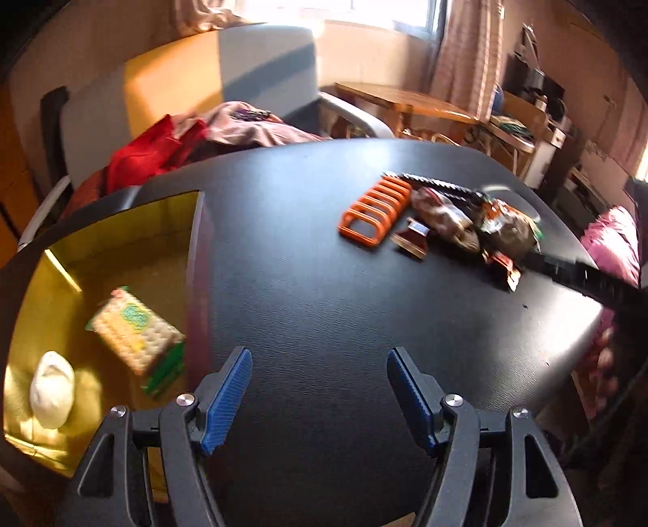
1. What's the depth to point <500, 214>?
0.246 m
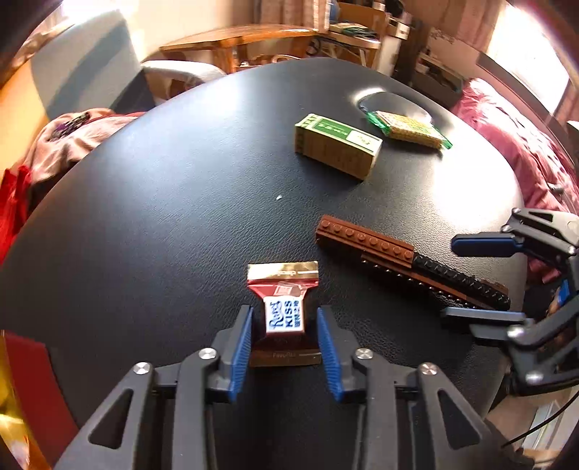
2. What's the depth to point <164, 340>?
0.118 m
